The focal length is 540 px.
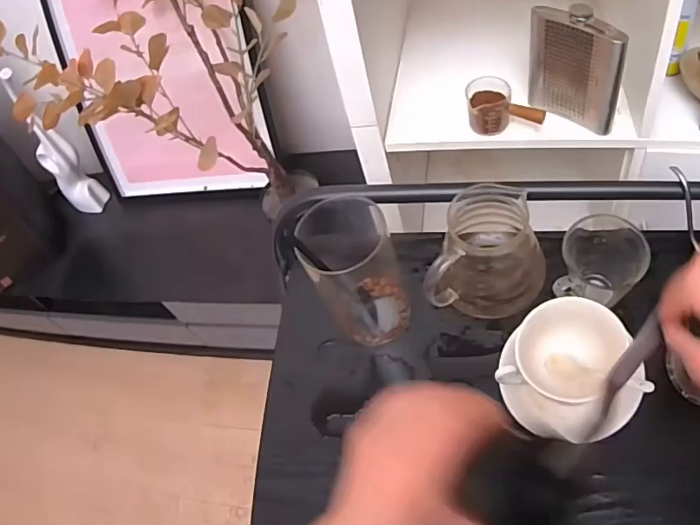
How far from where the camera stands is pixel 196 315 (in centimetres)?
133.7

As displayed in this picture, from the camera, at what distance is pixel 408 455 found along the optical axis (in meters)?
0.24

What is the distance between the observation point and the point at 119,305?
1.42 metres

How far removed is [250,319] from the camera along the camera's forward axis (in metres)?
1.38

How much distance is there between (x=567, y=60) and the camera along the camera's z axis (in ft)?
1.92

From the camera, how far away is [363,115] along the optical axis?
664mm

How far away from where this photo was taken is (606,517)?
0.41 metres

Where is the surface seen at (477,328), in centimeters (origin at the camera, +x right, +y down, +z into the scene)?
(13.5, 7.1, 55.8)

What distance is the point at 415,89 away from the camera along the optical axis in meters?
0.75

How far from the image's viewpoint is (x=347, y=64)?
599 millimetres
